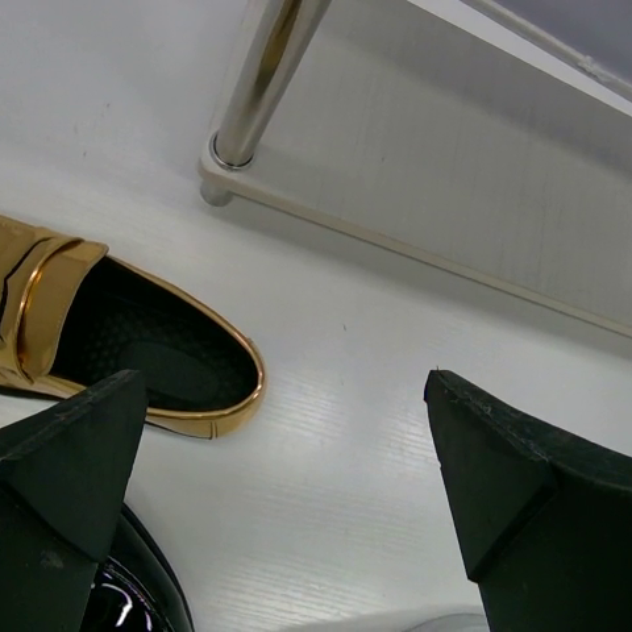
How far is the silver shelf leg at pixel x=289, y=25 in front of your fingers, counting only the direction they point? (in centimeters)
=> 14.8
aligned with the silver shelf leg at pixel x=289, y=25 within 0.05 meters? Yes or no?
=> Yes.
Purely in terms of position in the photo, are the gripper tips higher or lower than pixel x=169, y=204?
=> Lower.
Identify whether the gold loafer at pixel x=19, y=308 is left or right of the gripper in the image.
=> left
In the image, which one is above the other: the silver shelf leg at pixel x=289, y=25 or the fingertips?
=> The silver shelf leg at pixel x=289, y=25.
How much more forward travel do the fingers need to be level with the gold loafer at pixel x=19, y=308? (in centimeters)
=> 9.5
